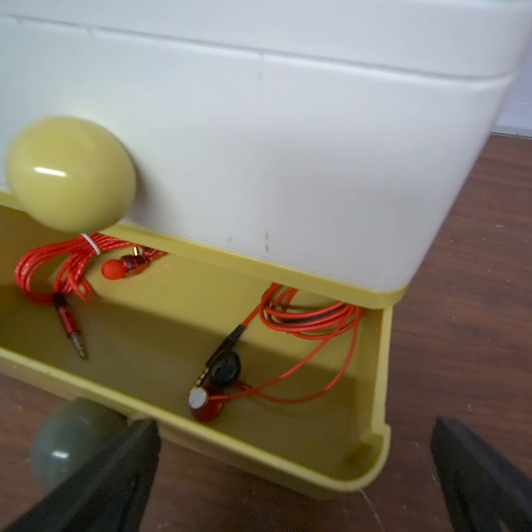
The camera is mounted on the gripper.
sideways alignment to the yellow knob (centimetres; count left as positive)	6
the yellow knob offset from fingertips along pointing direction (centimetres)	2
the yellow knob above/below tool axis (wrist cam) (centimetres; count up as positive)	8
